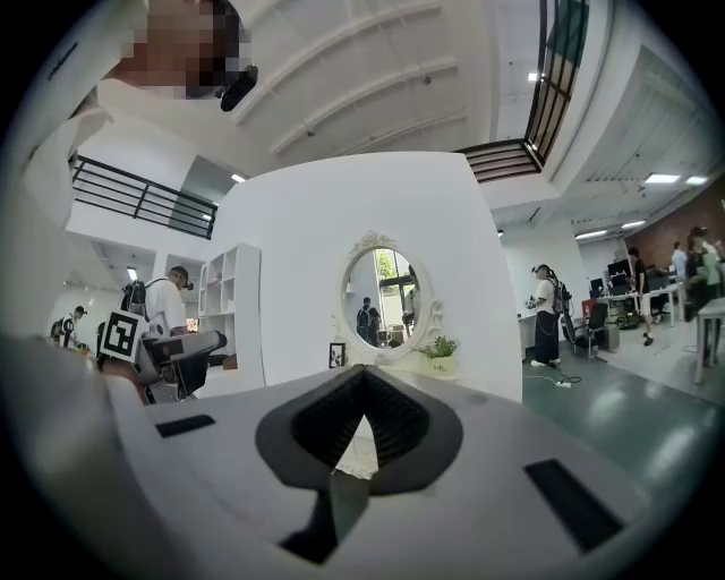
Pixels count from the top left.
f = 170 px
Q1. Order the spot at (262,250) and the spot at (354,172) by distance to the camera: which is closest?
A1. The spot at (354,172)

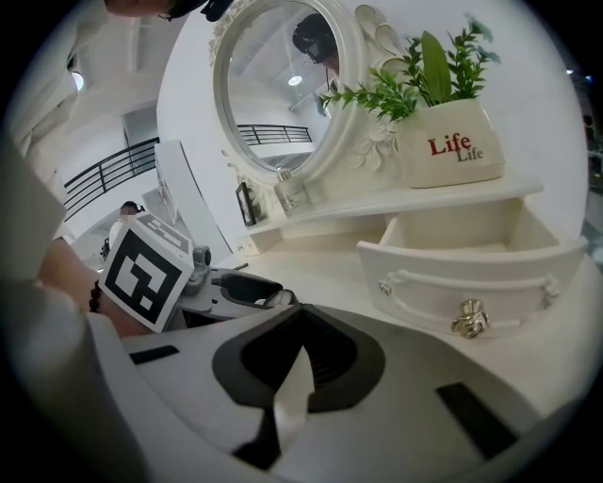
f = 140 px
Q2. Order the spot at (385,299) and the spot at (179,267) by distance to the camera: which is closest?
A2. The spot at (179,267)

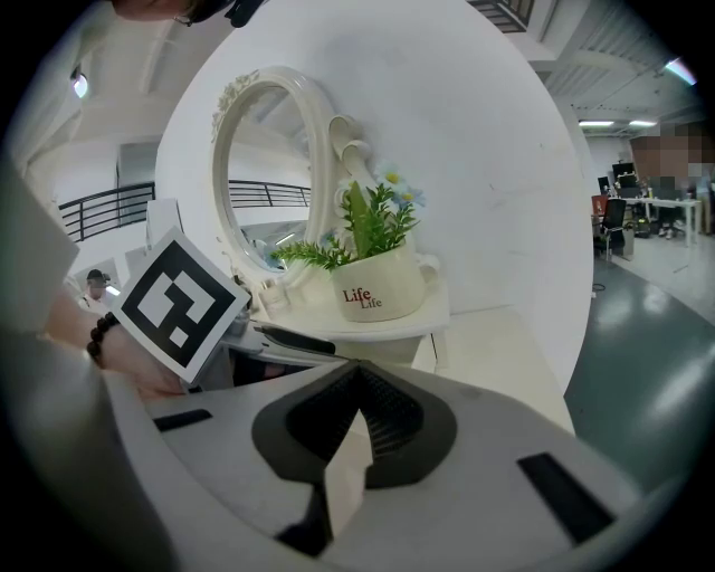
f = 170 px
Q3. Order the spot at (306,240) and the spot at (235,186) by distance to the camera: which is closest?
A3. The spot at (306,240)

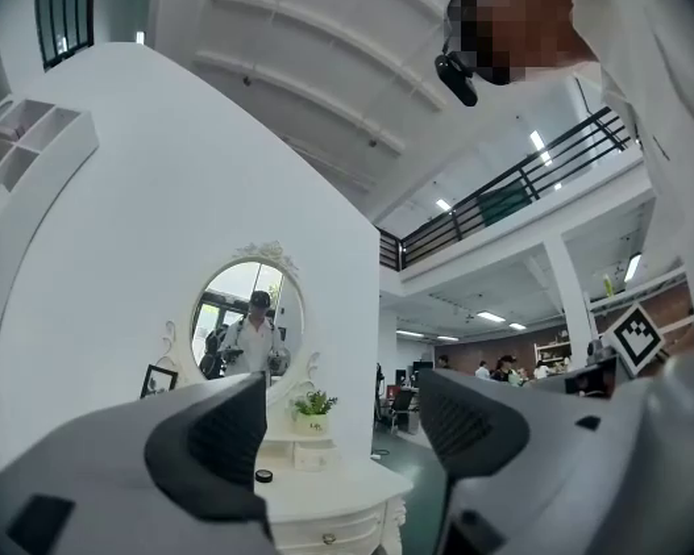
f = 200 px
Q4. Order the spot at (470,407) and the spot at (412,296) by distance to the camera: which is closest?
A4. The spot at (470,407)

